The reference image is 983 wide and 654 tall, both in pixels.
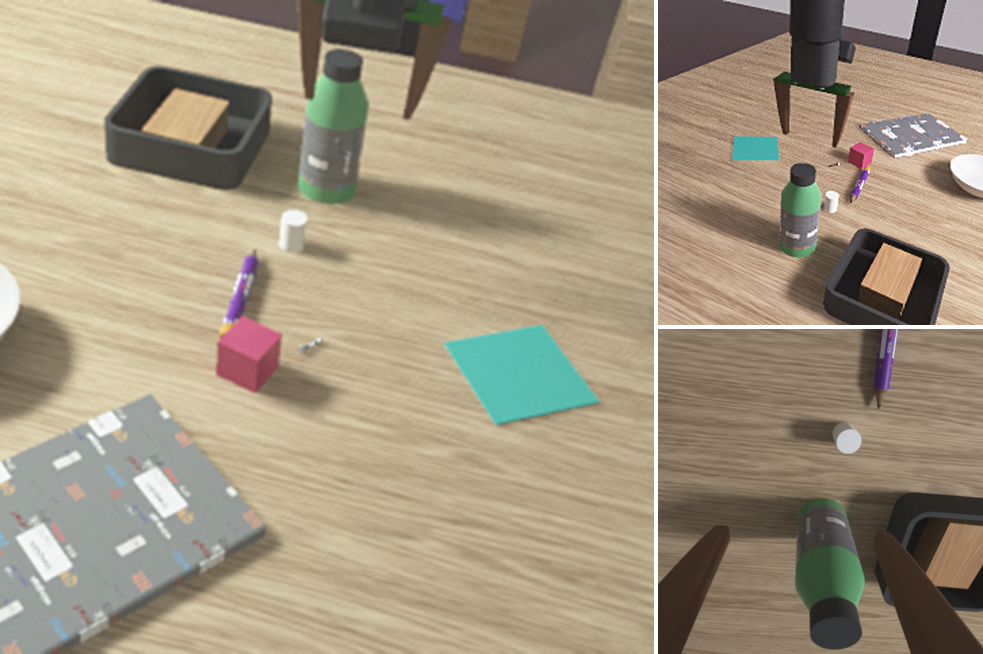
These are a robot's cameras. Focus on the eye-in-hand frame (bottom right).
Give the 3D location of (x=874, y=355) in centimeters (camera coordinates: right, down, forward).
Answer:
(3.9, -10.1, 18.3)

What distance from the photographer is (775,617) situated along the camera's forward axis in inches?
12.28

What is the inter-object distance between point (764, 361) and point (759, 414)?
0.127ft

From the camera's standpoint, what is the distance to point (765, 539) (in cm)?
25.4

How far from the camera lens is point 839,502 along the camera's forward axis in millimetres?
239

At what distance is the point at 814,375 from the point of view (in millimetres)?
186

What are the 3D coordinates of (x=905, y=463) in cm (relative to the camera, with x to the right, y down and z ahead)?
(7.6, -2.5, 22.5)

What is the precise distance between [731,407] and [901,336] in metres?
0.137

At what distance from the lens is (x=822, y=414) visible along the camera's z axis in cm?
19.9

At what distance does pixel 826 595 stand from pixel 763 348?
176 mm

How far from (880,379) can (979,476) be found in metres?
0.134

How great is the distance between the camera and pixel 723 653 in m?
0.342

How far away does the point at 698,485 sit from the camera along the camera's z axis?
0.723 feet

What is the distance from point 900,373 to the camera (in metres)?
0.190

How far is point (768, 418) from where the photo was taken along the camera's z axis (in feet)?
0.648

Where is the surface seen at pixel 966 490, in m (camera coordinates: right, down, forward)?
(0.137, -0.001, 0.242)

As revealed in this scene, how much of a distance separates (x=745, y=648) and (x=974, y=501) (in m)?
0.346
